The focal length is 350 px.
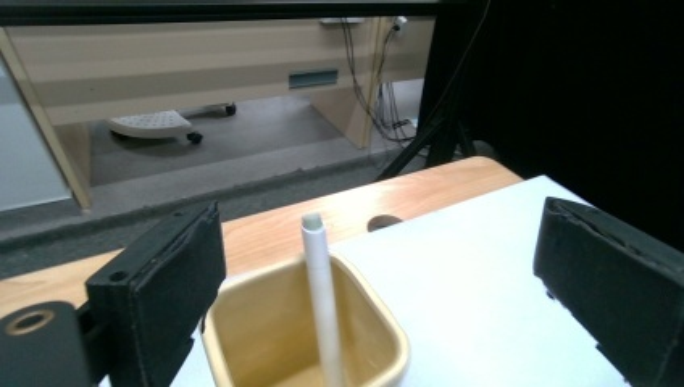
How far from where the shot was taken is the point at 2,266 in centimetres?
104.7

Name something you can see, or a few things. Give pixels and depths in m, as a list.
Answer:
- white stick (320,297): 0.181 m
- cup (384,339): 0.172 m

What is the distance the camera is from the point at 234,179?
1.484 metres

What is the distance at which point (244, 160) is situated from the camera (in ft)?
5.268

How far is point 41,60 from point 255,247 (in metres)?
1.063

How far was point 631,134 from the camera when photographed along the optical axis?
3.449 feet

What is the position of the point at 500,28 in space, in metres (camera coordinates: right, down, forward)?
(0.578, -0.604, 1.268)

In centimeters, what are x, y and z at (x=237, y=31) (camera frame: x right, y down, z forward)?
(-35.6, -55.4, 118.9)

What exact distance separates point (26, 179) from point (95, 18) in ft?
2.261

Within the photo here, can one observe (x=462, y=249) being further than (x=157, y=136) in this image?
No

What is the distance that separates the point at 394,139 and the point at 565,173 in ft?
2.670

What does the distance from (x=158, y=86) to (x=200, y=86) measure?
134 mm

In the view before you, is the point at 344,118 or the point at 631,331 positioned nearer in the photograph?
the point at 631,331

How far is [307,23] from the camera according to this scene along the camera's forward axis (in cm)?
128.8

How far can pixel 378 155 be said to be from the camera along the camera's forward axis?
1739mm

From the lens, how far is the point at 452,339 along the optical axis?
28.2cm

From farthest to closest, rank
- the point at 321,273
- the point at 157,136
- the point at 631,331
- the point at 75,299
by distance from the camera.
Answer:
the point at 157,136, the point at 75,299, the point at 321,273, the point at 631,331

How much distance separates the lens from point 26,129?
1015 millimetres
